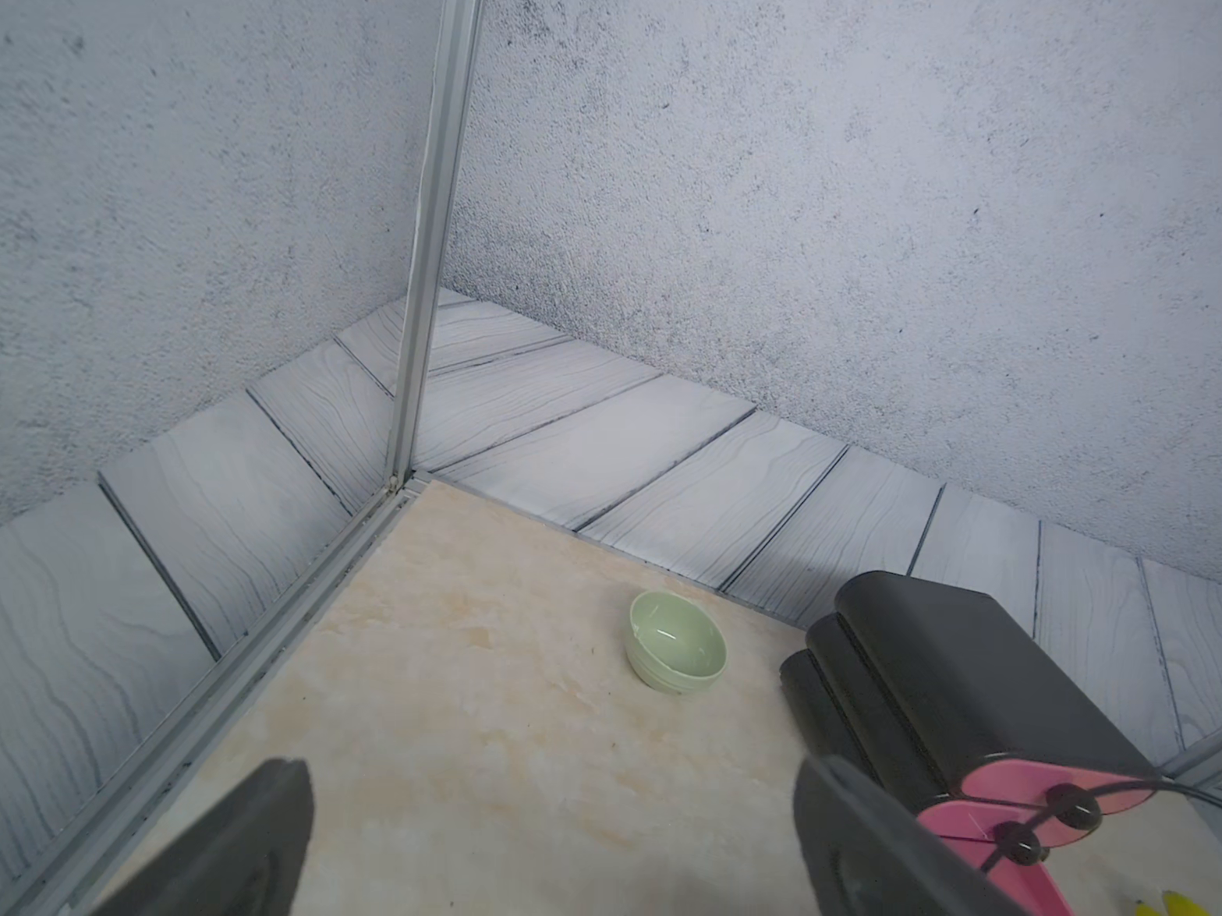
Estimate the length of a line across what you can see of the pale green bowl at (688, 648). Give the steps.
True size ≈ 10.8 cm
Edge pixels: (669, 693), (683, 598)
Apparent size = √((683 - 669)² + (693 - 598)²) = 96 px
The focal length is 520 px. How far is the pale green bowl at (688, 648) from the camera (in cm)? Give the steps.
Depth = focal length · true size / apparent size = 520 · 10.8 / 96 = 58.5 cm
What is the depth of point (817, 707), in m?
0.553
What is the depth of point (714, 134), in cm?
51.0
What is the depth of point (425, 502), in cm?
70.1
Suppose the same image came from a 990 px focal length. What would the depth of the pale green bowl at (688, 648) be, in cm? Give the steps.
Depth = focal length · true size / apparent size = 990 · 10.8 / 96 = 111.4 cm
